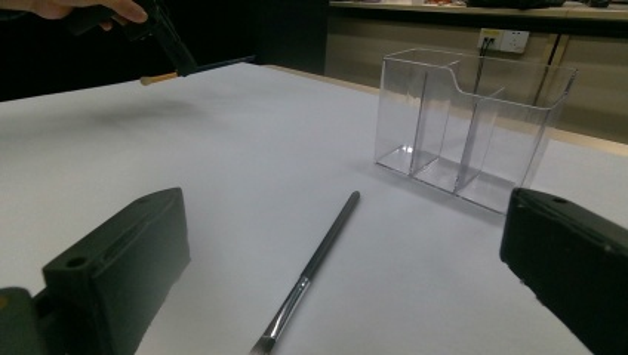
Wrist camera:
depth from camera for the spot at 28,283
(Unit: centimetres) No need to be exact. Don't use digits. Nineteen centimetres.
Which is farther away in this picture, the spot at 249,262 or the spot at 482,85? The spot at 482,85.
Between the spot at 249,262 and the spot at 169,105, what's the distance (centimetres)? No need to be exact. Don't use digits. Thirty-six centimetres.
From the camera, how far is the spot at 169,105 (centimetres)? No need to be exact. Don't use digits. Forty-seven centimetres.
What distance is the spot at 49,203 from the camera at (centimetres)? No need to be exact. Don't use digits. Twenty-six centimetres.
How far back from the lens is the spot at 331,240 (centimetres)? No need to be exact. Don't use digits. Twenty-two centimetres.
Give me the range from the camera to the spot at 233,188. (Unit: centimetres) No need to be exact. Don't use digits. Twenty-eight centimetres.
